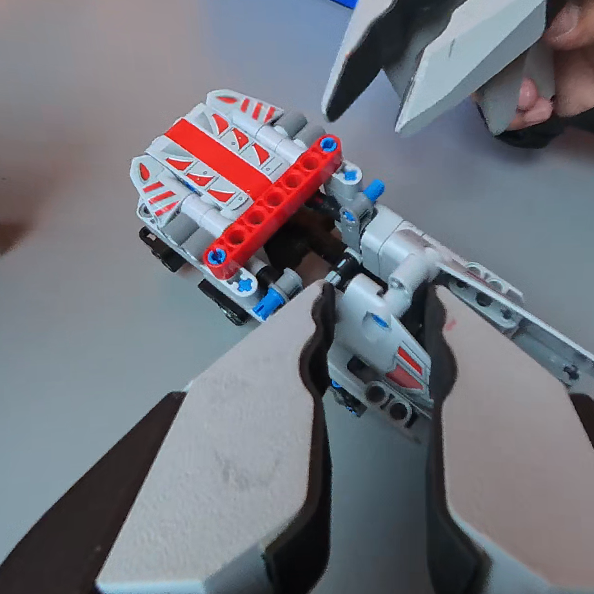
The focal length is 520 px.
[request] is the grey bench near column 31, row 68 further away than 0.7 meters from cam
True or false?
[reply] false
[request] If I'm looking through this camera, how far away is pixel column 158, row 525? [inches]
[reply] 2.9 inches
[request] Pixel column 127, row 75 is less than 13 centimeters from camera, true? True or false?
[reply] false
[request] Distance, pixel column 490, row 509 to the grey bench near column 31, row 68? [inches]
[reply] 12.6 inches
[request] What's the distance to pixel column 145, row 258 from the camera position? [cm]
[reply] 23.8 centimeters
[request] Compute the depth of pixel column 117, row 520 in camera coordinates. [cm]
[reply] 7.4 centimeters
